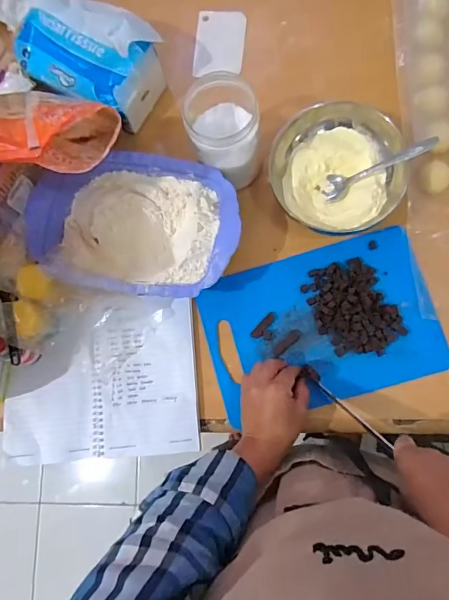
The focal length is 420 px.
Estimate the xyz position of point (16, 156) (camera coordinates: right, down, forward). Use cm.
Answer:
(-20.0, -13.7, 41.9)

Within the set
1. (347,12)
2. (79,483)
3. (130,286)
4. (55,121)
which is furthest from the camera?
(79,483)

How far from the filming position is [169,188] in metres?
0.560

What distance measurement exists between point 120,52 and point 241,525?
0.578m

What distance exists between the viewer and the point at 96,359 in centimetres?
56.4

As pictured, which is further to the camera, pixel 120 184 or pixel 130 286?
pixel 120 184

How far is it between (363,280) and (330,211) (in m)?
0.102

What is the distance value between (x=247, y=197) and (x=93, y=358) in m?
0.307

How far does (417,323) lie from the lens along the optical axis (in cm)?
52.2

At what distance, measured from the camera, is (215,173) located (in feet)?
1.758

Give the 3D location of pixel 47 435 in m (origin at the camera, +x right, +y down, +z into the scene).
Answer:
(-0.235, 0.181, 0.555)

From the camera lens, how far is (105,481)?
4.616 feet

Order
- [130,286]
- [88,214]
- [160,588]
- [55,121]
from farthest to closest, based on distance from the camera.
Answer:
[88,214] → [130,286] → [55,121] → [160,588]

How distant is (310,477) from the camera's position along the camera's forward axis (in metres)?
0.430

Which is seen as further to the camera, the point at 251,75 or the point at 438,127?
the point at 251,75

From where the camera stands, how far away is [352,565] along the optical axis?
21.7 centimetres

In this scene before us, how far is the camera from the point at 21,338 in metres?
0.524

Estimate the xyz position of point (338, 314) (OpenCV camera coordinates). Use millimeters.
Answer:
(147, 19, 527)

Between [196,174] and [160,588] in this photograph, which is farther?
[196,174]

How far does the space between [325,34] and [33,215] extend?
49.2 cm

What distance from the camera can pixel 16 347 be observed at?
1.714 feet

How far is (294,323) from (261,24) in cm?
46.2

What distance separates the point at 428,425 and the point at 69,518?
123.3 cm
